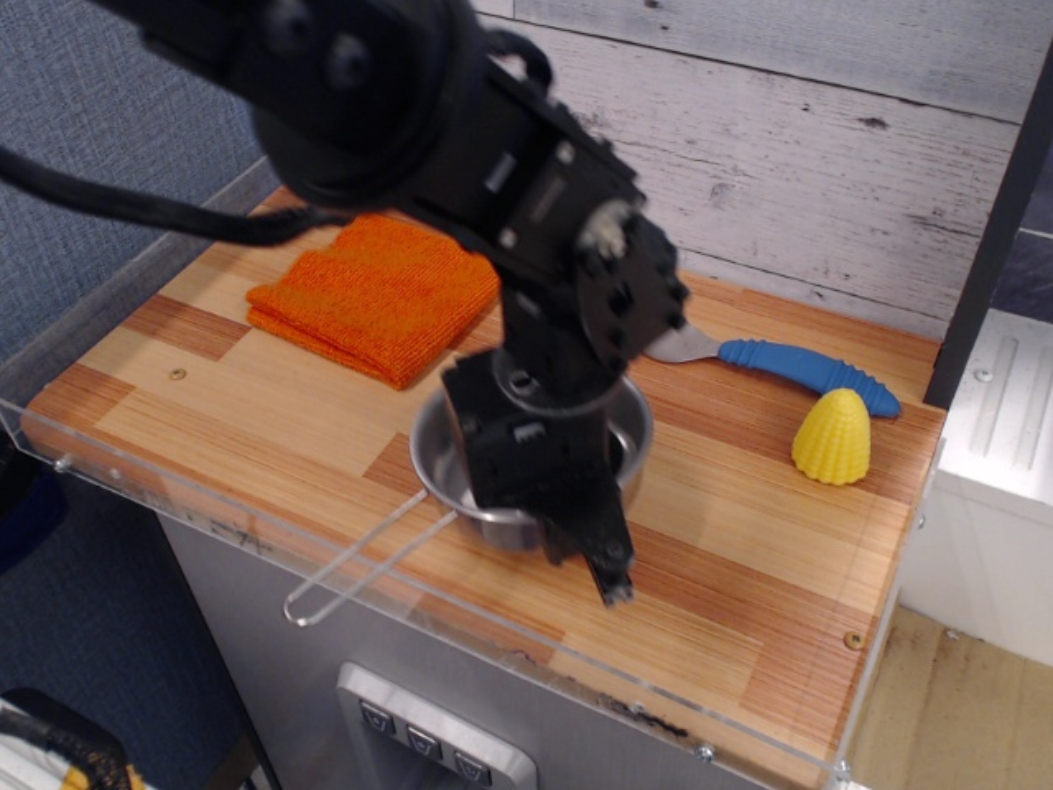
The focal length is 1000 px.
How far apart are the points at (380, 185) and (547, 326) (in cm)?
10.4
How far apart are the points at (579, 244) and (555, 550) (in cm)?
15.3
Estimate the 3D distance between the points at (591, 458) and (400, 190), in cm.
16.9
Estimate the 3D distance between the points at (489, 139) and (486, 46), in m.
0.03
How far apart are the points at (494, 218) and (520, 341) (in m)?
0.08
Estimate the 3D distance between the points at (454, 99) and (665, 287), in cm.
11.9
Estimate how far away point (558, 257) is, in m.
0.23
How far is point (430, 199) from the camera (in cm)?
20.0
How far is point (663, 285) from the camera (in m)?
0.28
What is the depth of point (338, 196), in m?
0.18
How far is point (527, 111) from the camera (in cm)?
20.7
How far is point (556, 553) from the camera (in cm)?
36.1
